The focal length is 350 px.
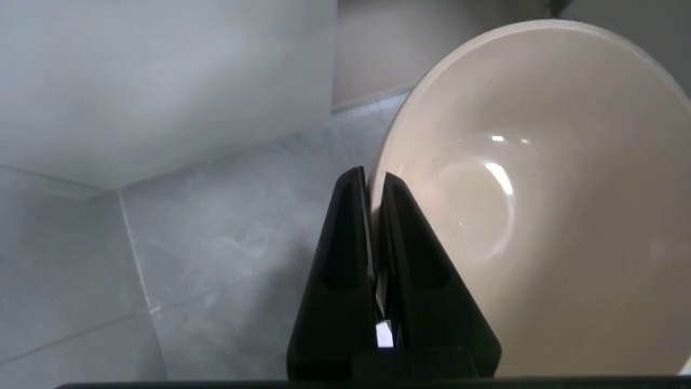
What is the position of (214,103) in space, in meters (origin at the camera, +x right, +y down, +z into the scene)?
(-0.153, -0.114, 0.417)

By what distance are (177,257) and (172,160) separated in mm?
217

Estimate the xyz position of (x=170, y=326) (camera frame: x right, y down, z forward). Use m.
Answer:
(-0.327, 0.240, 0.660)

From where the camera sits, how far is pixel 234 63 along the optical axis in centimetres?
34.8

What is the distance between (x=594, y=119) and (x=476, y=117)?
0.163 feet

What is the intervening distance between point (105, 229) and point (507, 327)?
2.188ft

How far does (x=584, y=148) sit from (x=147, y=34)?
0.966 feet

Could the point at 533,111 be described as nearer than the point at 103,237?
Yes

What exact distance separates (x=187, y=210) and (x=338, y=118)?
35.4 centimetres

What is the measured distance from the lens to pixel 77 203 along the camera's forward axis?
0.56 metres

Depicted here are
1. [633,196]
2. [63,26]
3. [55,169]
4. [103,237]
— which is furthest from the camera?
[103,237]

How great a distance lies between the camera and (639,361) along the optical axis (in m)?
0.13

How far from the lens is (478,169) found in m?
0.17

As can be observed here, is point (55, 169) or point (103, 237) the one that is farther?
point (103, 237)

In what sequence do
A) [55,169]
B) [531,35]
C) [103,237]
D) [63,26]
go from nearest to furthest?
[531,35], [63,26], [55,169], [103,237]

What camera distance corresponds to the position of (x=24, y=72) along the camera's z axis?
25.6 cm

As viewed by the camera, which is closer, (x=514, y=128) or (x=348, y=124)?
(x=514, y=128)

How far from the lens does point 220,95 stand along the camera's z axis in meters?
0.40

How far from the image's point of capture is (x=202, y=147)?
0.55 meters

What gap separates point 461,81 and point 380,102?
62.5cm

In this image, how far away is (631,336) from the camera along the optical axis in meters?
0.14

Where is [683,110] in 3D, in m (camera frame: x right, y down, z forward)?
(0.129, -0.033, 0.131)

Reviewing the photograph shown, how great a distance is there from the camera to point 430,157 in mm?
159
